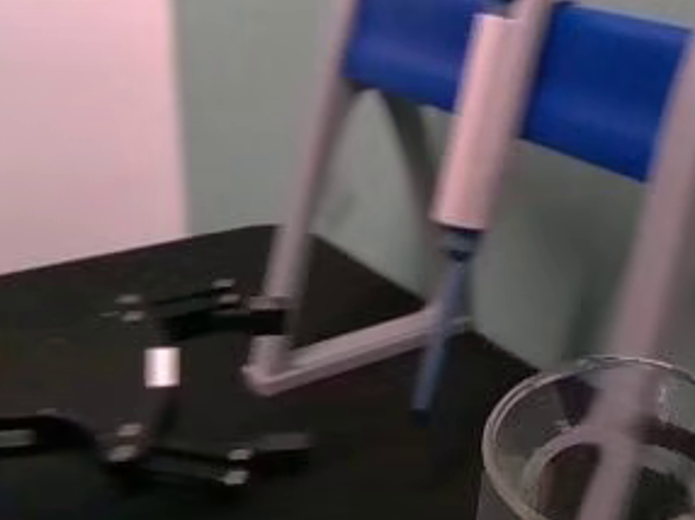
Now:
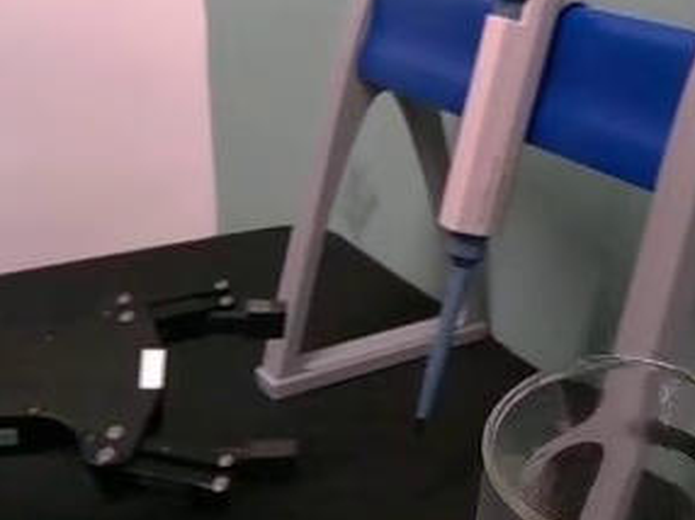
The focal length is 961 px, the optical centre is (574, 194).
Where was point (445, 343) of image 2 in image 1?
[442, 335]
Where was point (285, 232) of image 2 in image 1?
[268, 230]
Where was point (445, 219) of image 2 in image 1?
[441, 214]
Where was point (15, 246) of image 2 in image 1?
out of view
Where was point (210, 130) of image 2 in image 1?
[180, 129]
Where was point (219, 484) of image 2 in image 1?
[236, 477]
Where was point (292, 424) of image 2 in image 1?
[288, 419]
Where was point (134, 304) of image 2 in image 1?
[142, 304]
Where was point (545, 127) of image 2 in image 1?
[540, 123]
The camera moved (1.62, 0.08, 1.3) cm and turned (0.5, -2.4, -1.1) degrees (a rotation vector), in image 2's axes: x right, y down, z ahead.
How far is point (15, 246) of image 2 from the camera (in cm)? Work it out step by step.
In image 1: out of view, so can't triangulate
Estimated depth ≈ 102.2 cm
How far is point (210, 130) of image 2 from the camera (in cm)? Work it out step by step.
In image 1: (180, 129)
Lens distortion: small
With the camera's turn undone = (180, 129) rotated by (-0.5, 2.4, 1.1) degrees = (228, 131)
Disparity in x = 228 - 210 = 18 px
Pixels from centre = 228 - 574 = -346 px
Depth = (focal length · move right - pixels from centre · move ahead) / disparity = (961 · 1.62 - (-346) · 1.3) / 18 = (1556.82 - (-449.8)) / 18 = 2006.62 / 18 = 111.5 cm
